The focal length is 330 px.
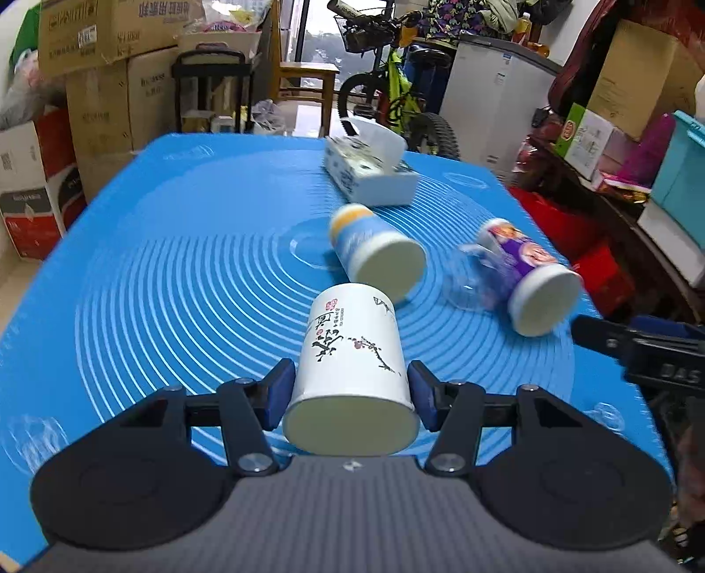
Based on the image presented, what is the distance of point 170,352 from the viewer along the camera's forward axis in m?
0.214

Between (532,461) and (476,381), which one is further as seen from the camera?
(476,381)

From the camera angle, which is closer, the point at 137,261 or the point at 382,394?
the point at 382,394

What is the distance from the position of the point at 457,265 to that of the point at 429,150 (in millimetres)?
521

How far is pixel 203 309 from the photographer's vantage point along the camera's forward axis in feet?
0.816

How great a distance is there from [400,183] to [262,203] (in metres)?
0.170

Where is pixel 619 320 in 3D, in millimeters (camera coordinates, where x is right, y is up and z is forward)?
(713, -87, 665)

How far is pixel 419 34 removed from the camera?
159.3cm

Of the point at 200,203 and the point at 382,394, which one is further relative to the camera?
the point at 200,203

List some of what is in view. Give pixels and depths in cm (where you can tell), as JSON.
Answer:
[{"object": "clear glass", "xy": [472, 278]}, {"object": "white tissue box", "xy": [370, 168], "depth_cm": 37.3}, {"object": "blue mat", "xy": [176, 265], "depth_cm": 28.0}, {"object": "purple cup", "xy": [529, 278], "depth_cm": 25.6}]

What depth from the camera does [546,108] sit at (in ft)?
3.428

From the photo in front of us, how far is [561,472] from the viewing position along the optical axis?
48mm

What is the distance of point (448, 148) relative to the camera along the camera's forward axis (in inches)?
26.77

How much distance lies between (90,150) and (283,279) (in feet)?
2.541

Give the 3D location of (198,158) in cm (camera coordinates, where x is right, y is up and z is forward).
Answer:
(-24.0, 20.2, 44.3)

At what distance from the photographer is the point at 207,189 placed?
1.245 ft

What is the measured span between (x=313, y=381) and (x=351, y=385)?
0.016 metres

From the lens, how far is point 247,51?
1.977 feet
